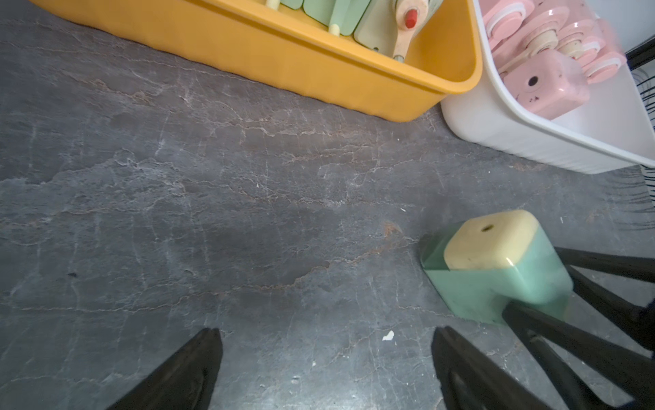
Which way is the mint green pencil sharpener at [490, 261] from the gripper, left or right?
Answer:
right
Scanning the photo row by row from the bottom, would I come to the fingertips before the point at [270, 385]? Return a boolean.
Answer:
false
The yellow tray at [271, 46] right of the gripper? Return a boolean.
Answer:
false
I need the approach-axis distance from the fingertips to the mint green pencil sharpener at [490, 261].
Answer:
0.059 m
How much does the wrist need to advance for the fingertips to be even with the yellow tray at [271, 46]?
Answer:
0.114 m
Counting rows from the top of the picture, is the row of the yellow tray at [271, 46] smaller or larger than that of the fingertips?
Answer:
smaller
